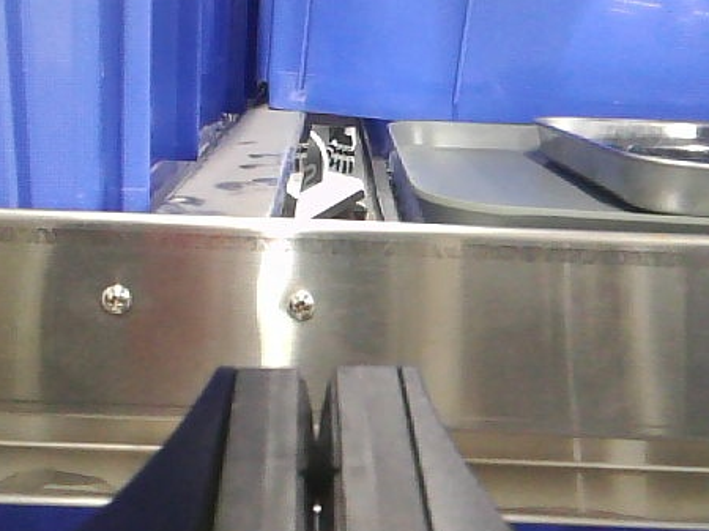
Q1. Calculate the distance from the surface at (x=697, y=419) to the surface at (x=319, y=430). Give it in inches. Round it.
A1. Close to 8 in.

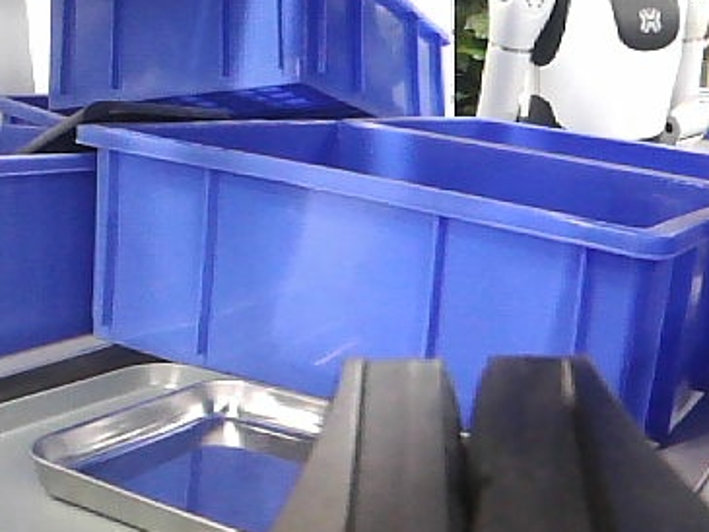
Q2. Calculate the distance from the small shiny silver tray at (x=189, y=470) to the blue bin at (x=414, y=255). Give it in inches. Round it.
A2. Close to 8 in.

